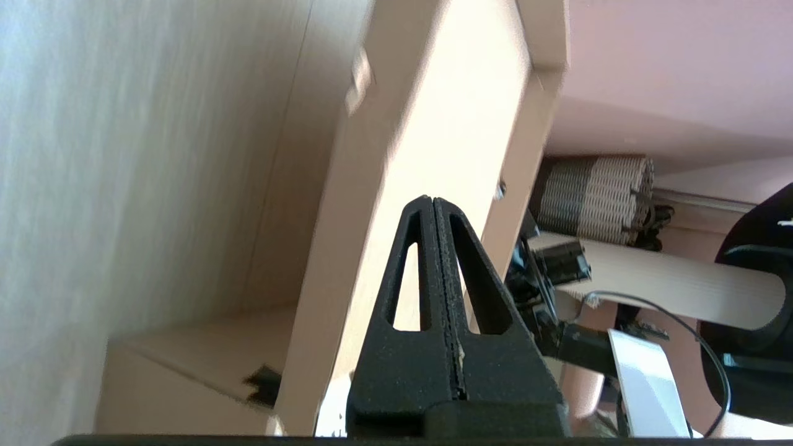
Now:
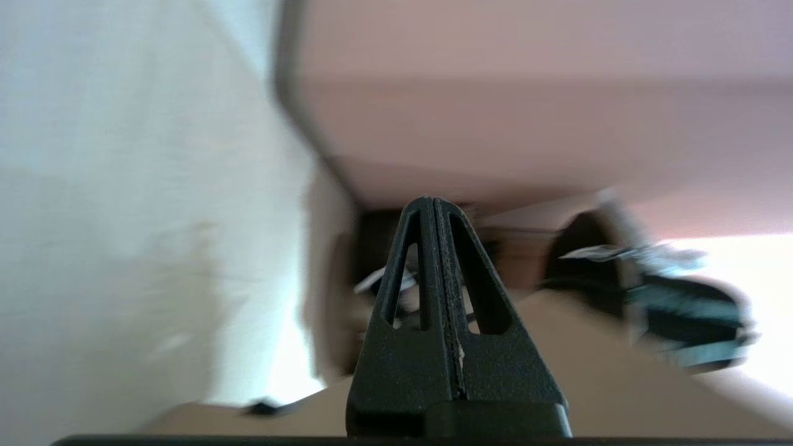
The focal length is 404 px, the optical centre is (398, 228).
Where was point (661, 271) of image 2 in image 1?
out of view
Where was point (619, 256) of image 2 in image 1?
out of view
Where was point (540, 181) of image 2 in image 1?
[757, 130]
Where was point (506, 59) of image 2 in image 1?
out of view
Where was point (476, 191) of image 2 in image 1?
[661, 137]
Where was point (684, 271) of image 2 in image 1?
out of view
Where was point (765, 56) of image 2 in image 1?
out of view
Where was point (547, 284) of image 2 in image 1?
[731, 260]
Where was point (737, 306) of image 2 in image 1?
out of view
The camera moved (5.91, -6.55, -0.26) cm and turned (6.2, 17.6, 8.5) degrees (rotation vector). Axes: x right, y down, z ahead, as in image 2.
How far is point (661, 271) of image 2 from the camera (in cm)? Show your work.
Match in image 1: out of view, so can't triangulate
Depth ≈ 87.3 cm
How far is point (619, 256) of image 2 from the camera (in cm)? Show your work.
Match in image 1: out of view, so can't triangulate
Depth ≈ 83.7 cm
